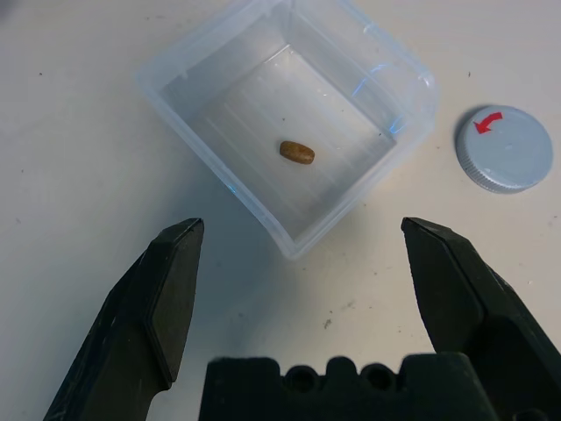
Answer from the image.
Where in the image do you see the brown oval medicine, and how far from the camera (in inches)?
[297, 153], 7.1 inches
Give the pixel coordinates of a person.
No person in view, so I can't say.
